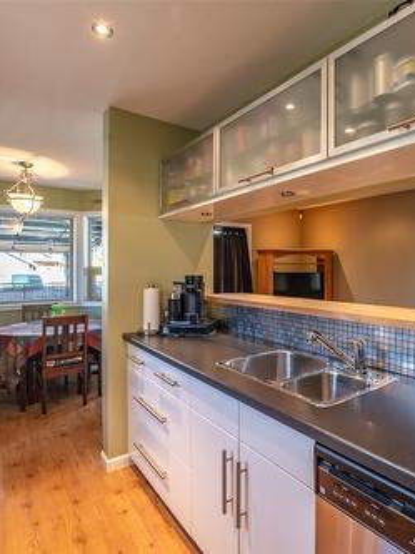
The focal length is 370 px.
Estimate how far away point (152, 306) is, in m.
2.578
